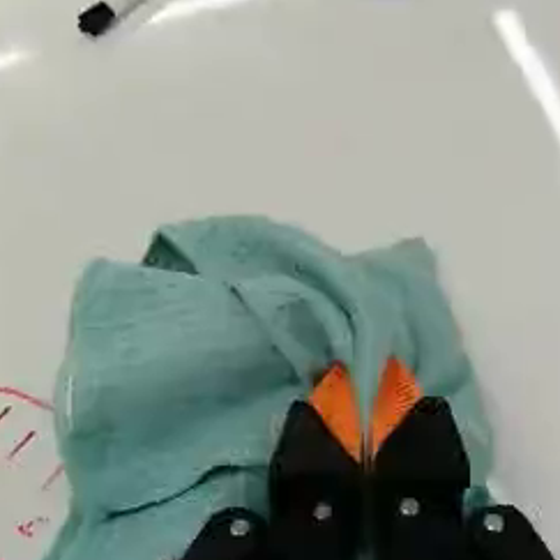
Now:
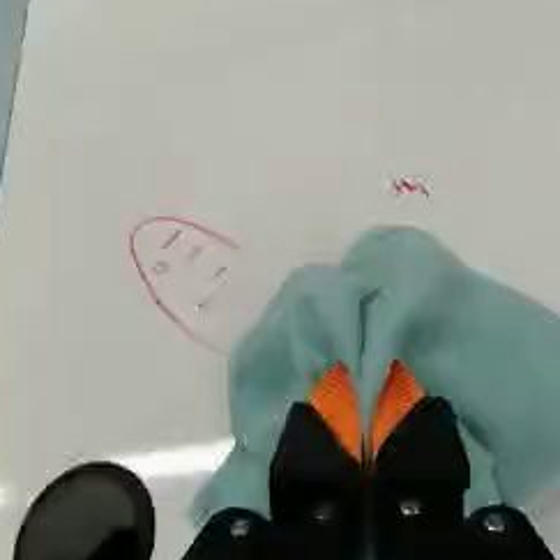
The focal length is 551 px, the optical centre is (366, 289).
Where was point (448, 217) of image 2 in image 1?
hidden
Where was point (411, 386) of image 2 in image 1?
moved
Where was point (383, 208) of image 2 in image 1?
hidden
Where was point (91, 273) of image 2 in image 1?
out of view
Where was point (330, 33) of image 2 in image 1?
[234, 135]
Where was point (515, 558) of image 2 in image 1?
on the gripper
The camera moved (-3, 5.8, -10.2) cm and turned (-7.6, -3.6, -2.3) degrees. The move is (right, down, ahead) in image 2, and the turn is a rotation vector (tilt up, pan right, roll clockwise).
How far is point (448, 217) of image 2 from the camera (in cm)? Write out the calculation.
Match in image 1: hidden, so can't triangulate
Depth ≈ 35.7 cm
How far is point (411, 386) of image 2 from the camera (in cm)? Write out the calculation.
Match in image 1: it moved, so can't triangulate
Depth ≈ 17.5 cm
